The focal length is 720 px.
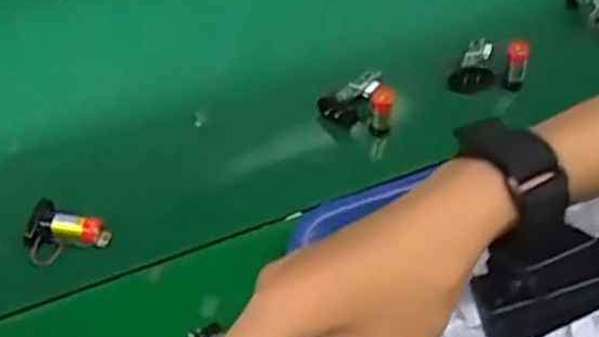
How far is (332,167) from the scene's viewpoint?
118.7 cm

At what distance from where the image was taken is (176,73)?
1.094 m

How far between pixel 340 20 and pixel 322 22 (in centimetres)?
3.7

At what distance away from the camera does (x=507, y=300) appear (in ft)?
0.956

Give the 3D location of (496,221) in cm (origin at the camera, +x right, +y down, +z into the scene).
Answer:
(7.8, 2.1, 28.3)

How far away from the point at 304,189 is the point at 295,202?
0.035 meters

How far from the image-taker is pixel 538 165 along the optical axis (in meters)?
0.280

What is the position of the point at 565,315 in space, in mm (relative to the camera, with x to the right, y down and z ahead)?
(113, 62, 299)

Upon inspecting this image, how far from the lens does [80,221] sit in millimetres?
486

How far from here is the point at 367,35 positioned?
1.236 metres

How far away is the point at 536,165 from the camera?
279 mm

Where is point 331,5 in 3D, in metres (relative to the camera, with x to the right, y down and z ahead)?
(0.052, -0.259, 1.167)

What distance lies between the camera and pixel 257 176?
47.88 inches

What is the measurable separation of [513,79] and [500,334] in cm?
30.2

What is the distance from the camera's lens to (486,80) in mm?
547
